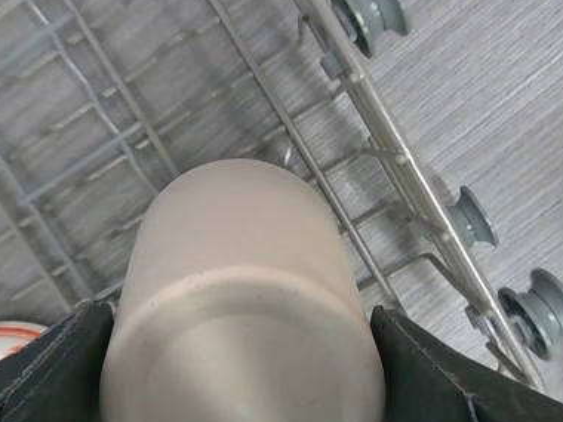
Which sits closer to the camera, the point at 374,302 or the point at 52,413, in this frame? the point at 52,413
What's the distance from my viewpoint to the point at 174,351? 11.0 centimetres
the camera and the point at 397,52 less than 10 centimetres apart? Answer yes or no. no
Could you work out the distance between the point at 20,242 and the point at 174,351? 20.8 centimetres
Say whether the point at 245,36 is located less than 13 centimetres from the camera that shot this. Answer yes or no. no
